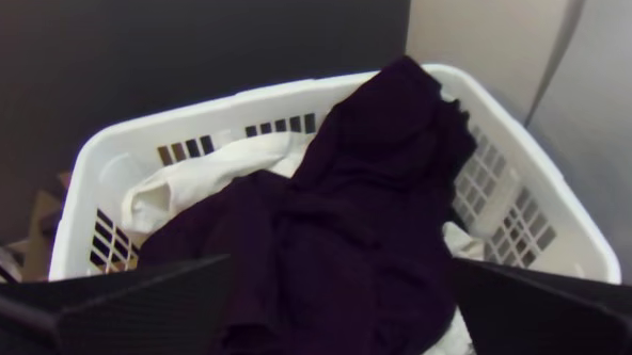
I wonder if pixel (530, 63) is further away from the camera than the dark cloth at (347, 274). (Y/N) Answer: Y
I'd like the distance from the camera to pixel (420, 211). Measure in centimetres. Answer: About 51.0 centimetres
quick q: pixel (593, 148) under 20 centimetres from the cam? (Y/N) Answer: N
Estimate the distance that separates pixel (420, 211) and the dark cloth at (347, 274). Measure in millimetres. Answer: About 241 millimetres
